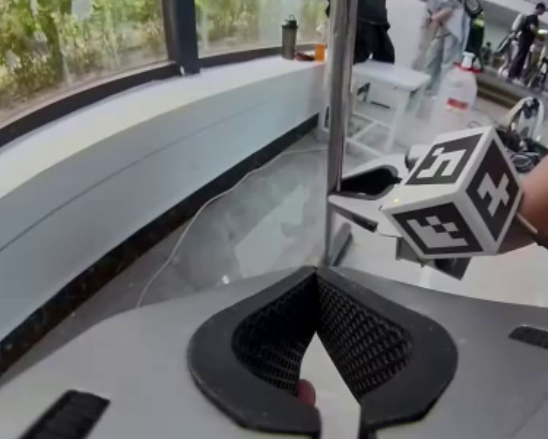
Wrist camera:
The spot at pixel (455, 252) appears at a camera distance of 13cm.
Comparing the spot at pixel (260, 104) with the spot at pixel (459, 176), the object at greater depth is the spot at pixel (260, 104).
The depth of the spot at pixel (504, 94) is 183cm.
